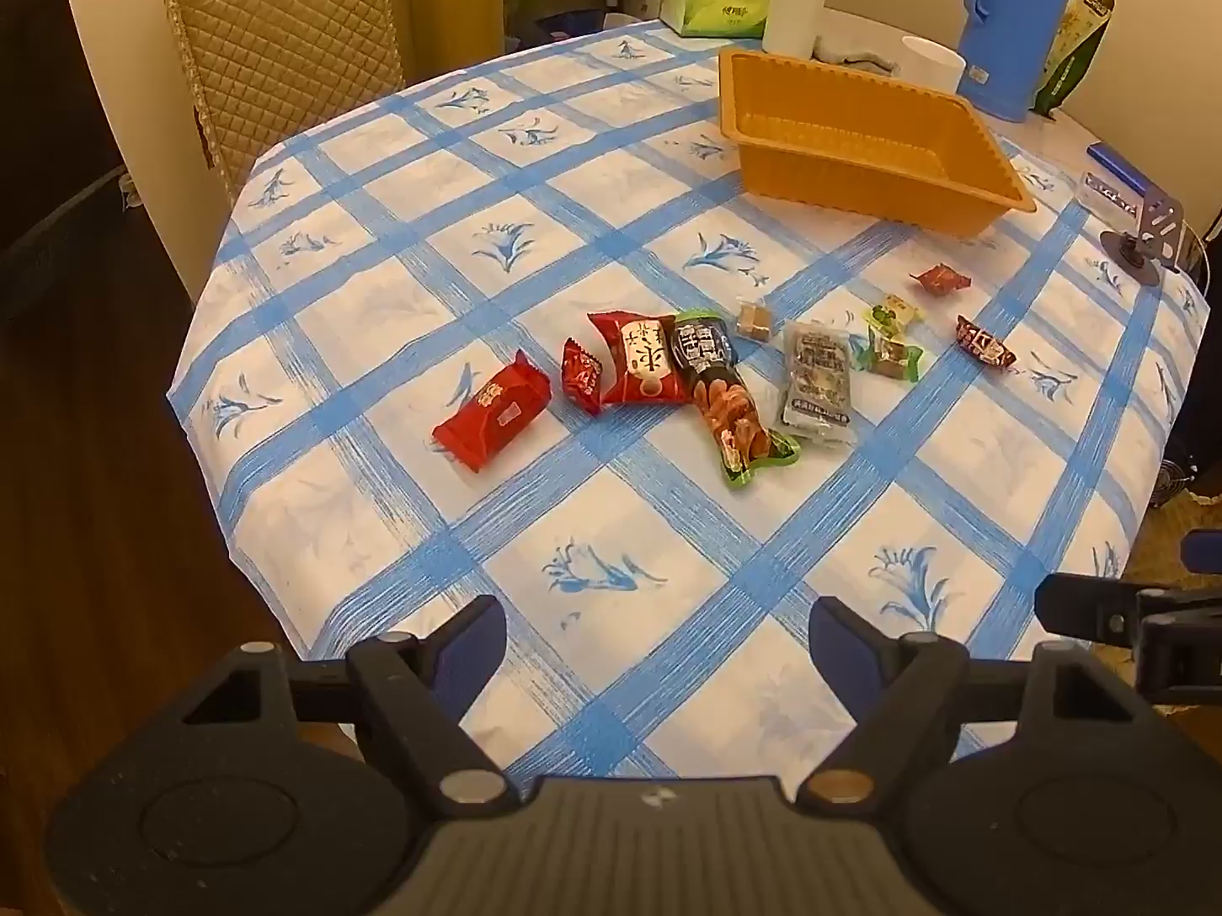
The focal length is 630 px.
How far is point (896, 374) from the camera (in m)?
0.389
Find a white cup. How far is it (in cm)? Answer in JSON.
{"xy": [933, 66], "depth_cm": 57.5}
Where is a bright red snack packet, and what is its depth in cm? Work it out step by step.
Position in the image: (516, 393)
Edges: (451, 454), (540, 371)
Apparent size = sqrt((540 - 451)^2 + (454 - 371)^2) = 122 px
Physical size ≈ 6.6 cm
Depth = focal length * physical size / apparent size = 630 * 6.6 / 122 = 34.1 cm
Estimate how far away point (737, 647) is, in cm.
29.0
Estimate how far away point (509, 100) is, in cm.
56.4
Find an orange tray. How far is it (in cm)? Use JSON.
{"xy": [825, 135], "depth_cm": 56.9}
